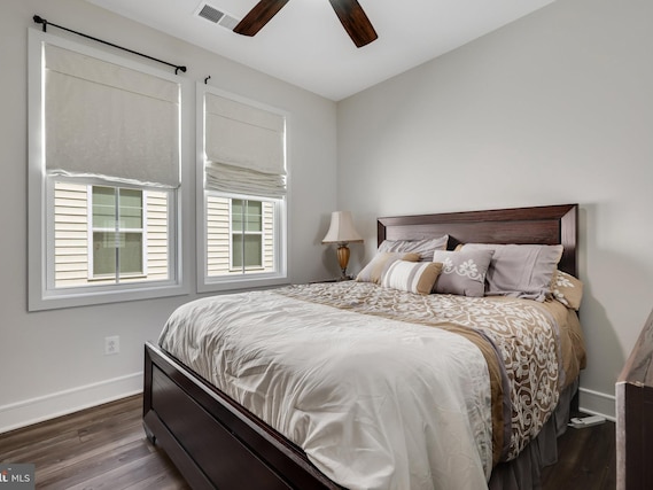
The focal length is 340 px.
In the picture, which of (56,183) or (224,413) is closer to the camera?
(224,413)

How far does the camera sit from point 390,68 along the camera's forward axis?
3.27 m

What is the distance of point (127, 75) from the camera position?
2.50 m

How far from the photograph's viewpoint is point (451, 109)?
2.96m

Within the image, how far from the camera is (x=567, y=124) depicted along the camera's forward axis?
232 cm

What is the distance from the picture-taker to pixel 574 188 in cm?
230

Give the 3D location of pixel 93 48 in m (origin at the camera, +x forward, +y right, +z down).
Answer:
(2.35, -1.64, -1.38)

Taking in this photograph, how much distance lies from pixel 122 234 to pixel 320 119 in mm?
2427

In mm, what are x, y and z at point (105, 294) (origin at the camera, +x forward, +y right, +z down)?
(2409, -1602, 357)

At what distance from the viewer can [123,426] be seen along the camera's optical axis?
81.8 inches

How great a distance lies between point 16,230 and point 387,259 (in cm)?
255

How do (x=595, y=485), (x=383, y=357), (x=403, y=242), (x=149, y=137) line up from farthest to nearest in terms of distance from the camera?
(x=403, y=242), (x=149, y=137), (x=595, y=485), (x=383, y=357)

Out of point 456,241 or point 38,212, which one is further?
point 456,241

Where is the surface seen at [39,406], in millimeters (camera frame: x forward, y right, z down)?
(2134, -1843, 1040)

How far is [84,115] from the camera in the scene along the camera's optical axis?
2306 millimetres

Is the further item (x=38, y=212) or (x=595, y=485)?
(x=38, y=212)

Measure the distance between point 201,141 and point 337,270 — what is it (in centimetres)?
209

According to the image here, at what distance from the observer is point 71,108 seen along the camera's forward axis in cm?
226

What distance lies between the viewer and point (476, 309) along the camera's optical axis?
5.66ft

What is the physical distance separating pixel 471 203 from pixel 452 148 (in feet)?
1.71

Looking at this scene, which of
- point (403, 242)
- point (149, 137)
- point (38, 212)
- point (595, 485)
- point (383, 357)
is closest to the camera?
point (383, 357)

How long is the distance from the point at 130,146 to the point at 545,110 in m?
3.05

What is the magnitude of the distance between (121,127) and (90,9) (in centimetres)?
81
